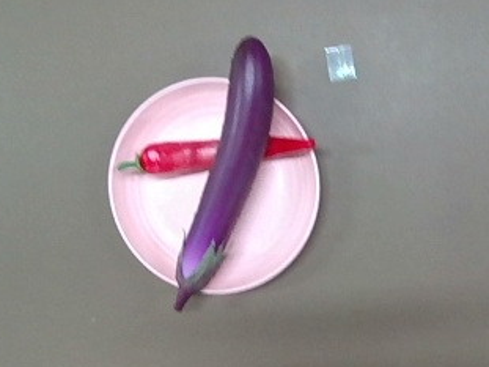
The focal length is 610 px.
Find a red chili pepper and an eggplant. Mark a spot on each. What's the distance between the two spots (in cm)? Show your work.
Red chili pepper: pixel (191, 156), depth ≈ 54.9 cm
Eggplant: pixel (250, 90), depth ≈ 50.7 cm
Offset across the image ≈ 7.8 cm
Depth offset = 54.9 - 50.7 = 4.2 cm
Total distance = √(offset across the image² + depth offset²) = √(7.8² + 4.2²) = 8.9 cm
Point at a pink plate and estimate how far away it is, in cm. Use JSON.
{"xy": [151, 207], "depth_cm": 58.4}
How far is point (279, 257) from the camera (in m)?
0.568
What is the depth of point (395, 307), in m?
0.584
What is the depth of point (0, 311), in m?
0.613
